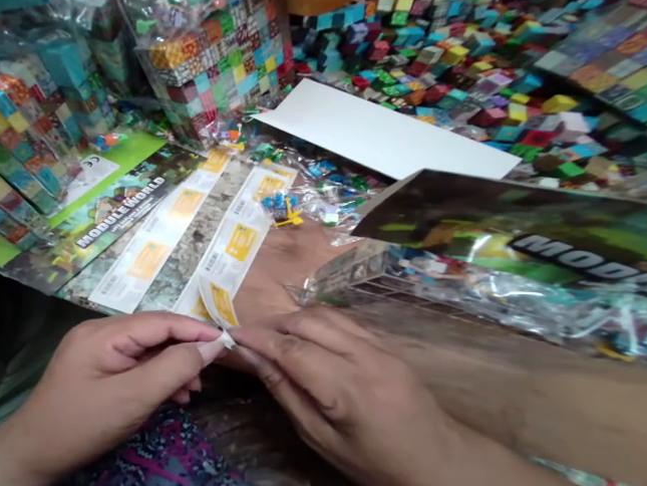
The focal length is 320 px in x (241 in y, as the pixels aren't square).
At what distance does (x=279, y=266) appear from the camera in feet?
1.028

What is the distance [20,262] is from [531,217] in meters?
0.354

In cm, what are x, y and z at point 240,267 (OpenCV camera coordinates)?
(-7.4, 3.1, 28.9)

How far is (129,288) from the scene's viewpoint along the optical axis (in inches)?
10.14

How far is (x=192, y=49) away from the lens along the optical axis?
25.0cm

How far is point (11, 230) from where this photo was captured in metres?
0.198

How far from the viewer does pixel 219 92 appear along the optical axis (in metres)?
0.313

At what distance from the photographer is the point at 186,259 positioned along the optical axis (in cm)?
29.1

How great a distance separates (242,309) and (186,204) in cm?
15.4

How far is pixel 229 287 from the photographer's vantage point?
0.274 m

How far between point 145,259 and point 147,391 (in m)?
0.180

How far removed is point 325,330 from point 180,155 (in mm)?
299

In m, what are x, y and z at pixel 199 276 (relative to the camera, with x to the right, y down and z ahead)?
(-0.096, 0.037, 0.242)

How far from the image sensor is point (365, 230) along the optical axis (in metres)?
0.165

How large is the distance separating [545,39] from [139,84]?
0.593 m

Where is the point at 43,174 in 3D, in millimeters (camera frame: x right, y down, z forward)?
(-245, -80, 219)

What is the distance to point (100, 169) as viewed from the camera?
296 millimetres
